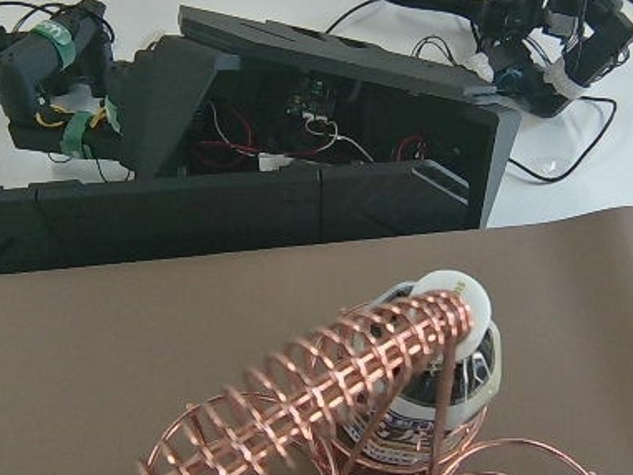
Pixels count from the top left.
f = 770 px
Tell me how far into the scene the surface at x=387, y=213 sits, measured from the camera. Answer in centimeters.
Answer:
It's about 55 centimeters away.
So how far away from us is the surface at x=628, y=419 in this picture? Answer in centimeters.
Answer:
It's 47 centimeters away.
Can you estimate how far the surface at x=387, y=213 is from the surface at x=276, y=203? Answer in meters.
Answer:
The distance is about 0.08 meters.
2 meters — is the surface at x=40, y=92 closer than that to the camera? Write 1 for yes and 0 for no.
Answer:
1
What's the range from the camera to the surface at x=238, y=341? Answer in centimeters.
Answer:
The surface at x=238, y=341 sits about 50 centimeters away.
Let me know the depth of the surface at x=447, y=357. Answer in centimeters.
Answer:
28 centimeters or so.
